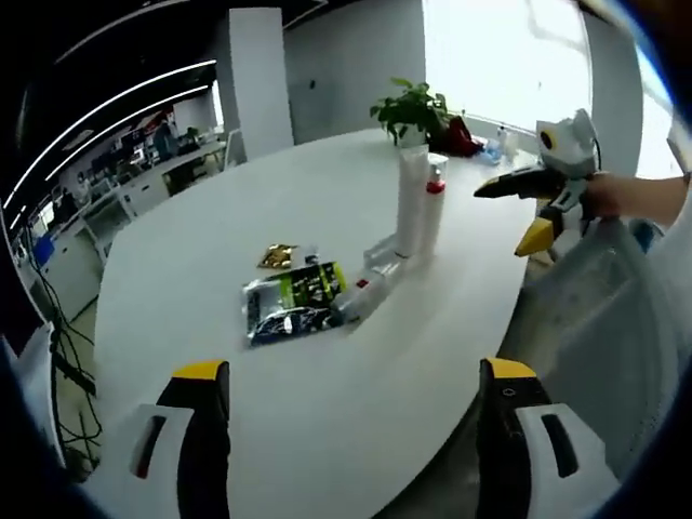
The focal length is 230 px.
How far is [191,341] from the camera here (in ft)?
0.863

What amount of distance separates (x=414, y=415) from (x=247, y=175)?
939mm

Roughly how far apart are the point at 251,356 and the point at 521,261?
1.566 feet

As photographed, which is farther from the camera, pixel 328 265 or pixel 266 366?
pixel 328 265

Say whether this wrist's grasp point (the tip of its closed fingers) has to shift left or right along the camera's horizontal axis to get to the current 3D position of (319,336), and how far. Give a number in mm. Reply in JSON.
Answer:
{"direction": "left", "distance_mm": 36}

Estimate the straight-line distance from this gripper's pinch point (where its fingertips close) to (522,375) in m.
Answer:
0.099

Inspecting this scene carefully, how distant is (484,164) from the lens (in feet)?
2.665

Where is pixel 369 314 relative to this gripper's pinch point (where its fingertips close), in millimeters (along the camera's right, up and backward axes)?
(27, -21, -171)

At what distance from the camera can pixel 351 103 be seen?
99.63 inches

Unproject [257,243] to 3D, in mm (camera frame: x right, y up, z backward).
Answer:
(-186, 31, -435)

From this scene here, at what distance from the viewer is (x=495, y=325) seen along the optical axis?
0.258m

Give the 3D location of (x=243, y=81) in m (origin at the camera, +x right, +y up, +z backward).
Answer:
(-1.246, 2.075, -1.852)

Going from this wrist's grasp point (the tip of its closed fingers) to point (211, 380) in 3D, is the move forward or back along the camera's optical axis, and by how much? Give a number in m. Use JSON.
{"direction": "back", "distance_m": 0.050}

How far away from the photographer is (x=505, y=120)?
1.563 m

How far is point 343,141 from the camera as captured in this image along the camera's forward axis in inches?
46.01

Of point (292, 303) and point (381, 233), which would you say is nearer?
point (292, 303)

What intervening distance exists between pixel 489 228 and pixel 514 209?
0.179 metres

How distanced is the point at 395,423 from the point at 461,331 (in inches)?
5.64

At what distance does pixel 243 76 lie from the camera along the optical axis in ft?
5.940

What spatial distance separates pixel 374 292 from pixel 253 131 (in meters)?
2.873

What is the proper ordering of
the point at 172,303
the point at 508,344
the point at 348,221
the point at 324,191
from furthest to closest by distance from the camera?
the point at 324,191 → the point at 348,221 → the point at 172,303 → the point at 508,344

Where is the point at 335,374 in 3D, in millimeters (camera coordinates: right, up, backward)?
(-17, -129, -234)

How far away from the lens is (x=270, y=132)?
250.6cm

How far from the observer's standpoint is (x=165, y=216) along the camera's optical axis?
2.052 ft

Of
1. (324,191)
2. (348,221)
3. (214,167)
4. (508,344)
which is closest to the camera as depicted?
(508,344)

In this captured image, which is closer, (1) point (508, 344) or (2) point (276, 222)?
(1) point (508, 344)

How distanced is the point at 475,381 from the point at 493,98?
2505mm
